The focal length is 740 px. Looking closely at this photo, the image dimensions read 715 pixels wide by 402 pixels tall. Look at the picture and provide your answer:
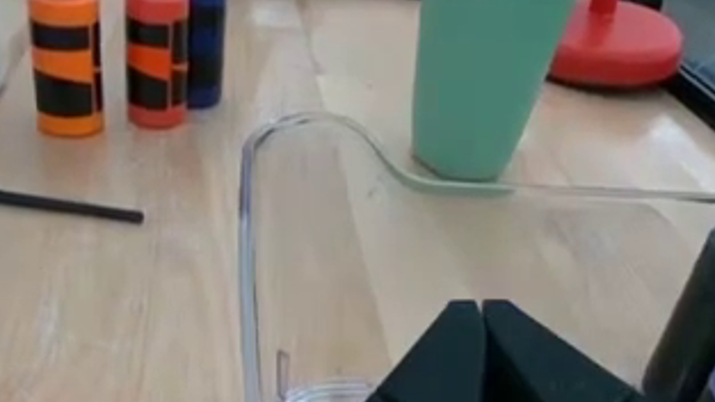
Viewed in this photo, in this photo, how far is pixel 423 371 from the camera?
8.0 centimetres

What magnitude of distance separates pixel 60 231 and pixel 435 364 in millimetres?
293

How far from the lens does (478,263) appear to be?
1.184ft

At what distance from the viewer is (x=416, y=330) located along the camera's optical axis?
314 mm

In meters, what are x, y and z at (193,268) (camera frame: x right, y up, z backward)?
(-0.071, -0.029, -0.330)

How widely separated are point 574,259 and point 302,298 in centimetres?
14.4

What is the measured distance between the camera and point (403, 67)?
562 mm

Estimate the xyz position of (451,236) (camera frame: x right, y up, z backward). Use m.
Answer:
(0.048, -0.018, -0.377)

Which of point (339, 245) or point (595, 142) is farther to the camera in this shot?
point (595, 142)

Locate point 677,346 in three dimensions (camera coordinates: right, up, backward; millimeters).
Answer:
(113, -51, -254)

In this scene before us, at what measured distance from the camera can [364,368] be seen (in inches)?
11.45

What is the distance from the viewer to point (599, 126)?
52.1cm

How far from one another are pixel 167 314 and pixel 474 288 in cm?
13.6

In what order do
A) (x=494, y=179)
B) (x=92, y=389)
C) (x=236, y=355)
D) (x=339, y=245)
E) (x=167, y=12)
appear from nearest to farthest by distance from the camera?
(x=92, y=389), (x=236, y=355), (x=339, y=245), (x=167, y=12), (x=494, y=179)

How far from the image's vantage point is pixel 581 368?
0.079 metres

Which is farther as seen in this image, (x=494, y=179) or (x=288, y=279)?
(x=494, y=179)

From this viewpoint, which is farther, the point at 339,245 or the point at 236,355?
the point at 339,245

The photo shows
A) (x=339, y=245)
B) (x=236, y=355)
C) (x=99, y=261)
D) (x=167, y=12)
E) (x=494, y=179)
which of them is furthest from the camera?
(x=494, y=179)

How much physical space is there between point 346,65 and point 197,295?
0.280m

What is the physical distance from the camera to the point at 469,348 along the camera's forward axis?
0.284 feet

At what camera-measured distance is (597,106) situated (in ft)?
1.803

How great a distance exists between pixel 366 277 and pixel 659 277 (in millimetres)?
152

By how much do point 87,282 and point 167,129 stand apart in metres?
0.140
